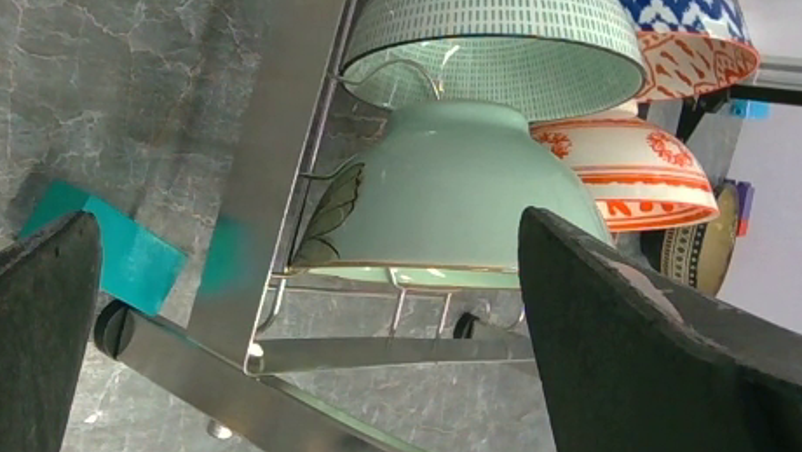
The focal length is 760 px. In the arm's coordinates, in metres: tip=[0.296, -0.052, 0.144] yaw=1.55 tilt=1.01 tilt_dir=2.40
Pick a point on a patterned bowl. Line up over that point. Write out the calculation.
Patterned bowl: at (701, 54)
Spot straight below the gripper: (1, 132)
Gap right in the image ≈ 0.268 m
Gap up in the image ≈ 0.013 m
Image right, in the arm's axes = (cos(yaw), sin(yaw)) = (cos(1.55), sin(1.55)) = (0.021, 1.000)
Image up, in the arm's axes = (-sin(yaw), cos(yaw)) = (-1.000, 0.021)
Move = gap right × image right + gap up × image up = 0.268 × (0.021, 1.000) + 0.013 × (-1.000, 0.021) = (-0.007, 0.268) m
New position = tip + move = (0.296, -0.052) + (-0.007, 0.268) = (0.289, 0.216) m
Length of the move = √((-0.007)² + 0.268²) = 0.268 m
Lined up already (within 0.02 m)? 0.268 ≥ 0.02, so no
